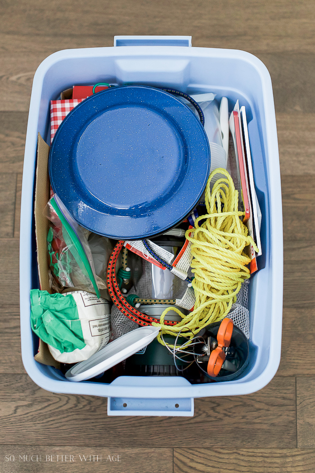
What's the depth of the green ziplock seal in this frame in millimeters?
Answer: 751
Tell me how far into the scene the ziplock plastic bag @ (69, 251) sits, measured from the camera. (Unit: millimeters)
Answer: 783
In this image, is the blue plastic storage bin over 1300 mm away from the camera? Write 1 for yes and 0 for no.
Answer: 0
Distance from the white plastic lid @ (112, 353) to the coiled yellow rope @ (214, 258) in millimeters?
Answer: 230
Determine whether the blue enamel plate is located at a distance greater than 1500 mm from the camera. Write 1 for yes and 0 for no.
Answer: 0
